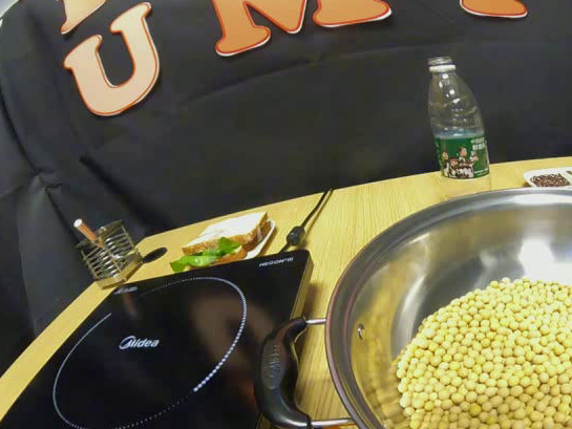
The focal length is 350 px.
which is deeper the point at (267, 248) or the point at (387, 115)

The point at (387, 115).

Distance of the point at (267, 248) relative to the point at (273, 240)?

1.0 inches.

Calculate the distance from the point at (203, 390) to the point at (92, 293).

18.0 inches.

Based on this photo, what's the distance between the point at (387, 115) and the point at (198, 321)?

22.0 inches.

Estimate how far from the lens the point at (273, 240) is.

19.1 inches.

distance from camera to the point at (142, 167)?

29.7 inches.

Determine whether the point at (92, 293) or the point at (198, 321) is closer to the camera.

The point at (198, 321).

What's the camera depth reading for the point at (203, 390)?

6.6 inches.

